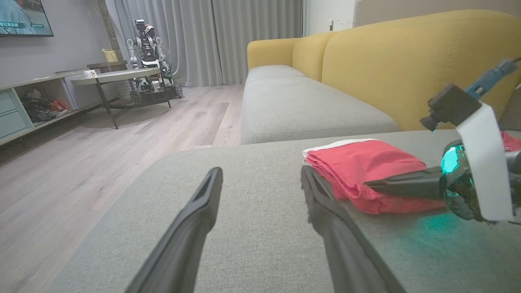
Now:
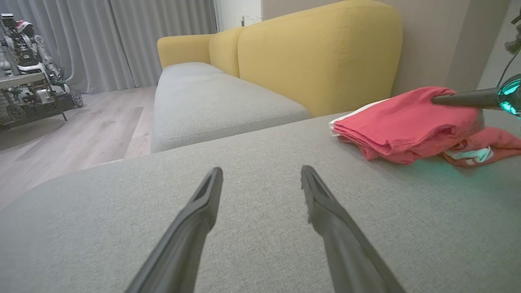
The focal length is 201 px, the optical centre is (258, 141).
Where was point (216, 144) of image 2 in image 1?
[306, 144]
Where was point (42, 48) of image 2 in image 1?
[160, 47]
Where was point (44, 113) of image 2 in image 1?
[155, 100]
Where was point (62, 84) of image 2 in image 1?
[170, 78]
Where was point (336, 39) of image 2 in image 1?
[442, 51]
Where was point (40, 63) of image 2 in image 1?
[157, 60]
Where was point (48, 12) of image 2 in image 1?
[165, 18]
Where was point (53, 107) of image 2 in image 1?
[162, 96]
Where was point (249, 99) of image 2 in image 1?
[334, 105]
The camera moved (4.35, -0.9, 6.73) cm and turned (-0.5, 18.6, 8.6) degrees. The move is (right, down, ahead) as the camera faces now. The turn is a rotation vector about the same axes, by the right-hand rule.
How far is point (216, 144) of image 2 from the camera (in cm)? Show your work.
In image 1: (306, 144)
Lens distortion: small
Corrected for the turn = (306, 144) rotated by (0.5, -18.6, -8.6) degrees = (240, 140)
Parallax in x = 240 - 216 = 24 px
Pixels from centre = 240 - 258 = -18 px
Depth = (focal length * move right - pixels from centre * move ahead) / parallax = (201 * 4.35 - (-18) * 6.73) / 24 = (874.35 - (-121.14)) / 24 = 995.49 / 24 = 41.5 cm
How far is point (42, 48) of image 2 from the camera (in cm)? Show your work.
In image 1: (160, 47)
Lens distortion: too large to triangulate
Depth by eye: about 200.1 cm
